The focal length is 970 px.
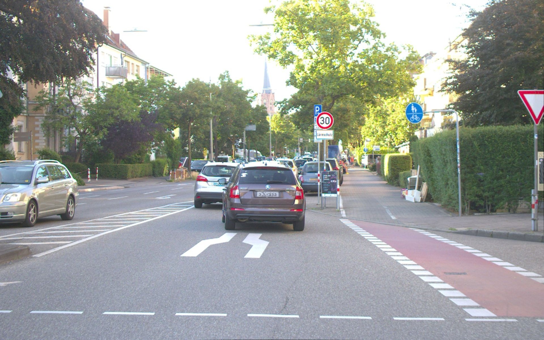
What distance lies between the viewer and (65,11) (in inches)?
1770

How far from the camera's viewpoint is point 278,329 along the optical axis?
8931 millimetres

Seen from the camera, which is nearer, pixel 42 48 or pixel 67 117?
pixel 42 48

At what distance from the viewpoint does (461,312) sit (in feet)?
33.8

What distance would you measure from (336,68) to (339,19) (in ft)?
7.43

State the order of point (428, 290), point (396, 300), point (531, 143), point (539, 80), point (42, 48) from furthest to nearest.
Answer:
point (42, 48) → point (539, 80) → point (531, 143) → point (428, 290) → point (396, 300)

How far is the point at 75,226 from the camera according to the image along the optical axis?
21972mm

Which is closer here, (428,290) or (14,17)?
(428,290)

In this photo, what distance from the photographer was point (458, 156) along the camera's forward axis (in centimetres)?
2772

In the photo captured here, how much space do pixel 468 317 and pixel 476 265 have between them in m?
5.21

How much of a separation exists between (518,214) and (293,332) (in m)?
19.6

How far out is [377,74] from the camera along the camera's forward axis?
4352 cm

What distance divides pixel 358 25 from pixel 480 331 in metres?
38.5

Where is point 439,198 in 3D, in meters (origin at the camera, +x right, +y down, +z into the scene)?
(6.07, 1.14, 34.83)

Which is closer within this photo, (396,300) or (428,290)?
(396,300)

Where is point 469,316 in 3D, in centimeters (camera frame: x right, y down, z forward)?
(205, 152, 997)

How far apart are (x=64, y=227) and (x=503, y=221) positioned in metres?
11.3

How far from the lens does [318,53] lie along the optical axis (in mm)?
48349

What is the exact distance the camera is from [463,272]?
14084 mm

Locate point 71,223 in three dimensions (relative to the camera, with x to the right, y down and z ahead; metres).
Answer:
(-4.83, 1.37, 23.55)

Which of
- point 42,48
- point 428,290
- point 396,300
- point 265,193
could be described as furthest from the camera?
point 42,48

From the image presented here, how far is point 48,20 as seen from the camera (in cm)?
4196

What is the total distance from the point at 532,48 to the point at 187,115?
137 feet
